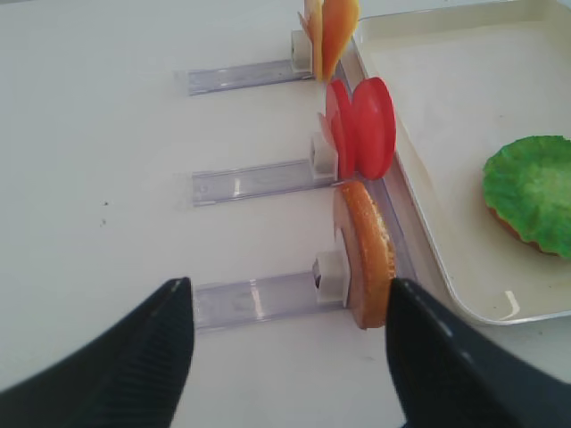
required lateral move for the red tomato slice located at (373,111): right
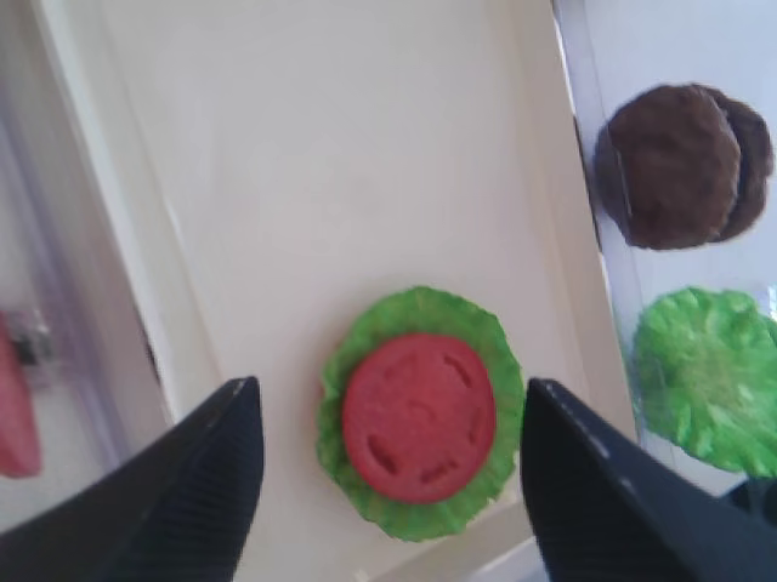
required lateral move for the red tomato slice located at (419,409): right
